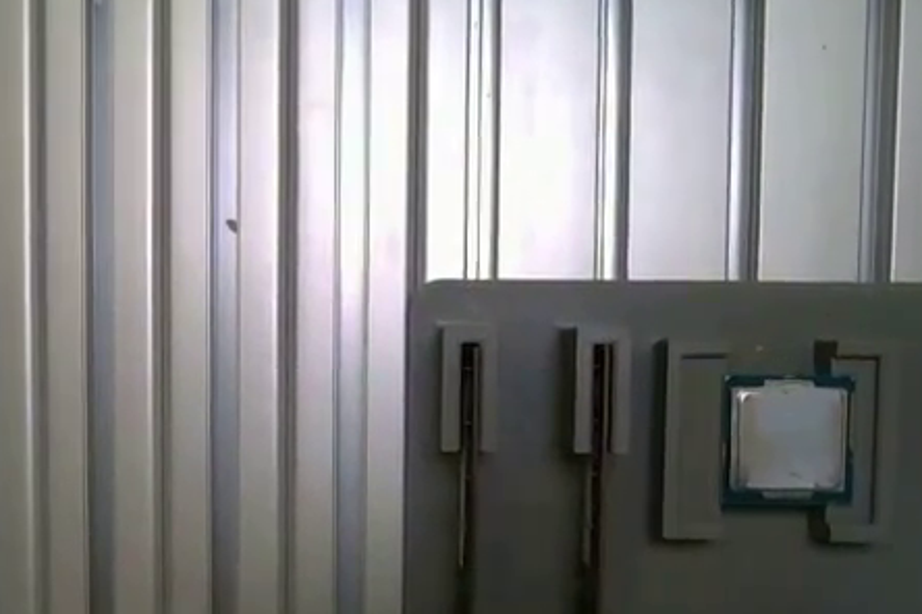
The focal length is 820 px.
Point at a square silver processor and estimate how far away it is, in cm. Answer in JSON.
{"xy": [792, 422], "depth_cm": 23.0}
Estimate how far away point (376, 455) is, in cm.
25.5
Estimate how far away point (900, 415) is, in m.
0.239
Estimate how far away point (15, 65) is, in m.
0.256
